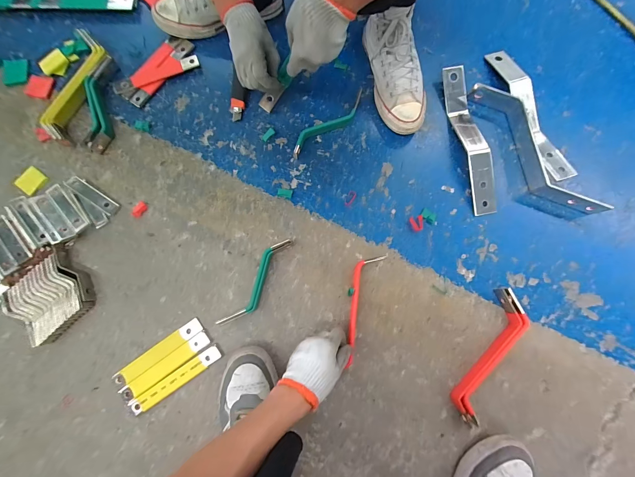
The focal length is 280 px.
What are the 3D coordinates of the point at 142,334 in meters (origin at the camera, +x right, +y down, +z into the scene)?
(-0.333, 0.182, 0.525)

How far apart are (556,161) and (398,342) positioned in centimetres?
49.7

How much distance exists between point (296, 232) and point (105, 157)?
447mm

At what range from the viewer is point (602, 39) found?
2.135 ft

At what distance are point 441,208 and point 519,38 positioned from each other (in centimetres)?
46.3

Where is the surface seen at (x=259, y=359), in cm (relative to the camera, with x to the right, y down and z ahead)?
(-10.4, 21.8, 50.1)

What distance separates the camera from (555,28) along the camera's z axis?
655mm

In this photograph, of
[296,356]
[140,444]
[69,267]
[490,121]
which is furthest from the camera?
[490,121]

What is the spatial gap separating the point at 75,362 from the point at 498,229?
0.881 m

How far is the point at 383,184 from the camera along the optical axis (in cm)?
60.3

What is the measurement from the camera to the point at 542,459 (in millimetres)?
516

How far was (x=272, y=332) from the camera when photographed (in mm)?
542

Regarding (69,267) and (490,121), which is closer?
(69,267)

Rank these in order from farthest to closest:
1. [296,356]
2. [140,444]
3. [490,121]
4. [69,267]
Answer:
[490,121] → [69,267] → [140,444] → [296,356]

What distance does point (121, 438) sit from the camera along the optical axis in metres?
0.497

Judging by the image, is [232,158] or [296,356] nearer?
[296,356]

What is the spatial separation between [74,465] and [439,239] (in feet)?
2.624

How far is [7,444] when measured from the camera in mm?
480

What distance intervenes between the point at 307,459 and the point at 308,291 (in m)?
0.299

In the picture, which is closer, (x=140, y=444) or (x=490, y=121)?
(x=140, y=444)

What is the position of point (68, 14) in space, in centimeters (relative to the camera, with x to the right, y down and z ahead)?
(-59.0, -53.0, 65.5)

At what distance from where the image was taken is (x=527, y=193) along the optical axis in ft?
1.980

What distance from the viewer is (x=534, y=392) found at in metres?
0.540
